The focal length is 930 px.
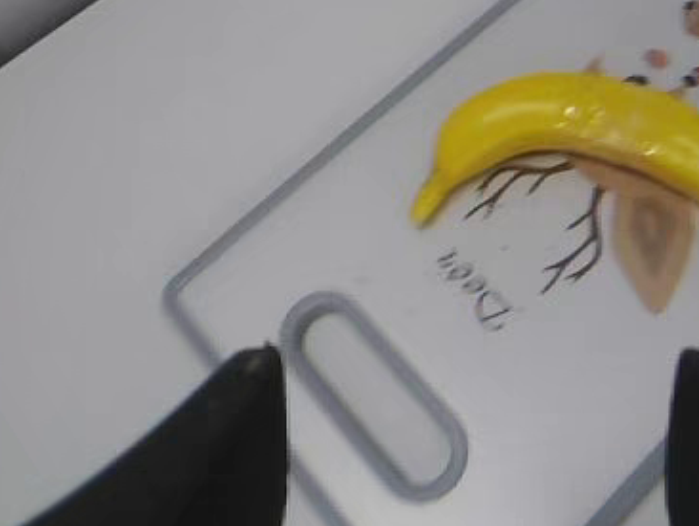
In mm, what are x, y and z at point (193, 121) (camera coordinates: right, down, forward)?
(-84, -77, 520)

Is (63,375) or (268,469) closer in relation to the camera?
(268,469)

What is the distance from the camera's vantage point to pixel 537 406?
405 mm

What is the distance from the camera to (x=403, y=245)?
1.478 feet

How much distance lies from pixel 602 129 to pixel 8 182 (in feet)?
1.06

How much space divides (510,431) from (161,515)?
13.22 inches

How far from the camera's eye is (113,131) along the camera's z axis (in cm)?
53.2

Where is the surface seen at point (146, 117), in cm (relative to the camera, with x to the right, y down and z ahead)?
(-11.1, -8.1, 53.0)

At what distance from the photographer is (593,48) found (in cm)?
46.5

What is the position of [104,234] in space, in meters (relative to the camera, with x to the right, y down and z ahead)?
(-0.126, -0.016, 0.507)

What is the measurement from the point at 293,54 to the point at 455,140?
0.13 m

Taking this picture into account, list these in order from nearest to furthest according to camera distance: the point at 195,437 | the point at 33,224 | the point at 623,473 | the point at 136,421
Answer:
the point at 195,437
the point at 623,473
the point at 136,421
the point at 33,224

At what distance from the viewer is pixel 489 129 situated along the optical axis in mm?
435

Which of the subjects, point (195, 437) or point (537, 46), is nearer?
point (195, 437)

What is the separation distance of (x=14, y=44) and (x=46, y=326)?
197 mm

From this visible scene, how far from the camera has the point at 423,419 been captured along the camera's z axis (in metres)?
0.42

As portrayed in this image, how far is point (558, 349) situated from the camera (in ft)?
1.35

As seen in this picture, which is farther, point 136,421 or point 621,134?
point 136,421

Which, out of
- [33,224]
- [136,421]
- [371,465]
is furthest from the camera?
[33,224]

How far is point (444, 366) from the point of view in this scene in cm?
42.4

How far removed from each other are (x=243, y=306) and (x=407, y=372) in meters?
0.09

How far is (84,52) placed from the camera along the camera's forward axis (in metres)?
0.56

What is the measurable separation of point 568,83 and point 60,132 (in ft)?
0.94
